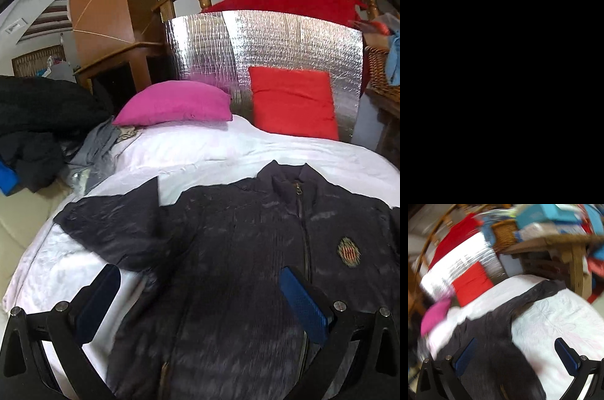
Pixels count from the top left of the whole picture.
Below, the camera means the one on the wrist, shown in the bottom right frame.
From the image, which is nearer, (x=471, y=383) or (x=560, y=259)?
(x=471, y=383)

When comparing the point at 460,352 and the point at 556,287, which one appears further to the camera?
the point at 556,287

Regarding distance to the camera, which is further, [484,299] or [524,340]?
[484,299]

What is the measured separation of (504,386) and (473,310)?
1.795 ft

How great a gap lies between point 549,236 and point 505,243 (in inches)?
16.26

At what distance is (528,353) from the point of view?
9.22 inches

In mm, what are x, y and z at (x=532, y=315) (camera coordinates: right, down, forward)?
(101, 52, 349)

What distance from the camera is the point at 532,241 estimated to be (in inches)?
13.59

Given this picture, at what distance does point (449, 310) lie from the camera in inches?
30.44

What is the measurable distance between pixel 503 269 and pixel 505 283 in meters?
0.42

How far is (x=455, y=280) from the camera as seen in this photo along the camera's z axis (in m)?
0.96

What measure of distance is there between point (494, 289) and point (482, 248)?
541 mm

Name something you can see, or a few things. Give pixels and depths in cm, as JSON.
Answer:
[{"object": "wooden table leg", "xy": [578, 270], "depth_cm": 39.9}]

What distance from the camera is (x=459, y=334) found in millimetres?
455

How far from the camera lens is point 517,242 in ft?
1.82

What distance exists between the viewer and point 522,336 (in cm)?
29.7

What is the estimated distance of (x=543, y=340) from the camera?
24.7 centimetres

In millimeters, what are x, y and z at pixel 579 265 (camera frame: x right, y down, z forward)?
(418, -231, 382)
